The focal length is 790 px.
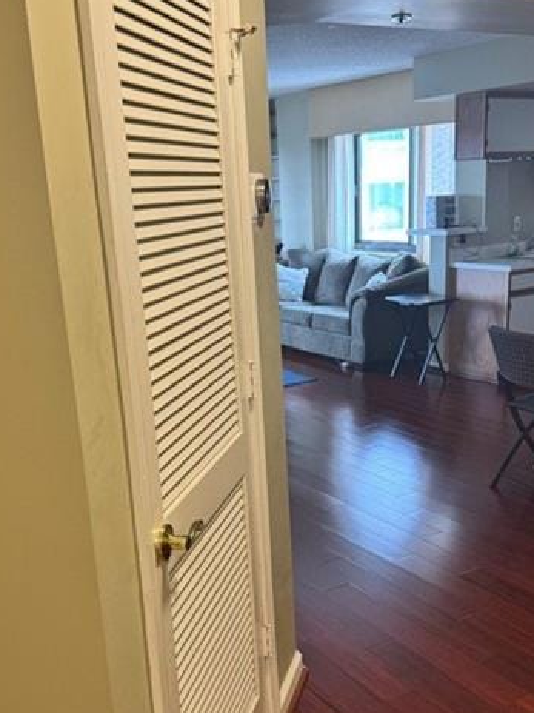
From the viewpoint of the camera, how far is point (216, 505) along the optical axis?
5.67ft

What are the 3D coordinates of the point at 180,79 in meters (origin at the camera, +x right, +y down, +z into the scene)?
(-0.16, -0.53, 1.58)

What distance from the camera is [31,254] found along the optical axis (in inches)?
44.5

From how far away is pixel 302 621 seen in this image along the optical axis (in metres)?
2.86

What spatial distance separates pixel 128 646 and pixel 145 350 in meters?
0.50

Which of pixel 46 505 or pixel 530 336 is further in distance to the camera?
pixel 530 336

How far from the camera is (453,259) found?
6342 millimetres

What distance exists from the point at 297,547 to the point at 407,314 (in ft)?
11.6

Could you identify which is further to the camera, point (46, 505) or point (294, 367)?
point (294, 367)

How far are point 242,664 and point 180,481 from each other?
67 centimetres

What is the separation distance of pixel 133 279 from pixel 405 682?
175 cm

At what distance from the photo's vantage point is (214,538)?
1.74 metres

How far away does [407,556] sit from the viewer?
3.34 m

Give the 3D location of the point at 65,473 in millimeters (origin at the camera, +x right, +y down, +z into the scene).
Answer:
(-301, 176, 1179)

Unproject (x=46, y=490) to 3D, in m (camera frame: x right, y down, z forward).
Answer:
(-0.33, 0.20, 1.19)

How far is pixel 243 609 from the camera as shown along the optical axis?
194 cm

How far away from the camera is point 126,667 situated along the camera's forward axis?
4.21 feet

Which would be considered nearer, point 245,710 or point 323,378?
point 245,710

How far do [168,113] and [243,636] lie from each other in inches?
48.3

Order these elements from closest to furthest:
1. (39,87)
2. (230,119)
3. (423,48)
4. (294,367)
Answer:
(39,87)
(230,119)
(423,48)
(294,367)

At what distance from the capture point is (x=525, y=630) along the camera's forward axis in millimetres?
2731

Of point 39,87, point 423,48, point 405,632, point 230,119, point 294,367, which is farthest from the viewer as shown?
point 294,367

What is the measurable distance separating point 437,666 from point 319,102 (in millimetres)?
6739
